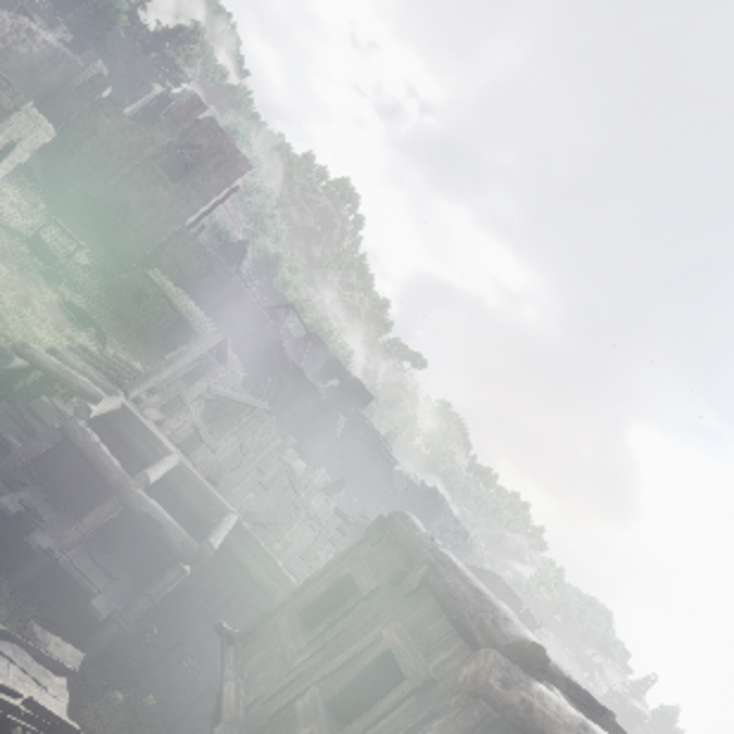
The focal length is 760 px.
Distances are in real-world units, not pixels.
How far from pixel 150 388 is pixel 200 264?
30517mm

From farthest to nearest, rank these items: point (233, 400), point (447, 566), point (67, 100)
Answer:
point (67, 100) > point (233, 400) > point (447, 566)

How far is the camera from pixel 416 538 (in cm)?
973

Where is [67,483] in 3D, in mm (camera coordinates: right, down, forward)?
(-8098, 3153, 20146)

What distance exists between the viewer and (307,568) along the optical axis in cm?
2196

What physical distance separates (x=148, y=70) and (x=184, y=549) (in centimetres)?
6776

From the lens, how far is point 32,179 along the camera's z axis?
4543 centimetres

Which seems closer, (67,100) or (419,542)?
(419,542)

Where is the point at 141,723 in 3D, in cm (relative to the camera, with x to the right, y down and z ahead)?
(-579, 909, 1899)

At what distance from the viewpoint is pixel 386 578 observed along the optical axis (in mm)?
9167

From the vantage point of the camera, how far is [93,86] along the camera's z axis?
48.7m

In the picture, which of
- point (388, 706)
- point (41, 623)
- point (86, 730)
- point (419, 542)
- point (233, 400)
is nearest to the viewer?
point (388, 706)

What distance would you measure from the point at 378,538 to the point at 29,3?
54.8 metres

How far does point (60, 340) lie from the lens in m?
33.5

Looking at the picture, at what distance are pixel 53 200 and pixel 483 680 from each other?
47.4 m

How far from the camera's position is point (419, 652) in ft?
24.5

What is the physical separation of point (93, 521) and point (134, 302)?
26.4m

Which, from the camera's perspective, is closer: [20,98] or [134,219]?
[20,98]

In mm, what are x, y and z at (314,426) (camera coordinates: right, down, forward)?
(-4642, 5161, 64796)

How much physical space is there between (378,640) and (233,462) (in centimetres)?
1488

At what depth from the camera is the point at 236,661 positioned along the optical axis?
988 cm

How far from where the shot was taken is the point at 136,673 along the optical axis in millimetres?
19936

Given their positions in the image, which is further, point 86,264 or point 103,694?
point 86,264
